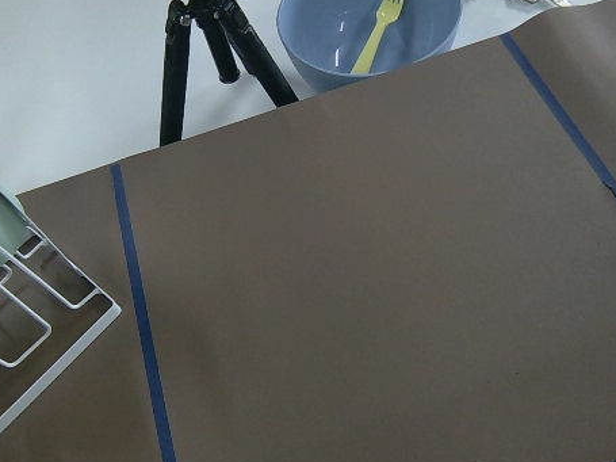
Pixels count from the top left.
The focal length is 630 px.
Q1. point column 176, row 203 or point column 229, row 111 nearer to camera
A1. point column 176, row 203

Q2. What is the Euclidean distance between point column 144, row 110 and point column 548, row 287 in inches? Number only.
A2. 20.6

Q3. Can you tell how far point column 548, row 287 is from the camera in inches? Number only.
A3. 18.9

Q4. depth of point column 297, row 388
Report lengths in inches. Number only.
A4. 18.3

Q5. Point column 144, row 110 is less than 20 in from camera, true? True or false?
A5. false

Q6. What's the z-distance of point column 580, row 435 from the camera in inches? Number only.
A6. 16.6

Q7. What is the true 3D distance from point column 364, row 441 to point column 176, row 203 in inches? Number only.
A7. 10.6

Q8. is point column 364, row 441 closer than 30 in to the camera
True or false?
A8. true

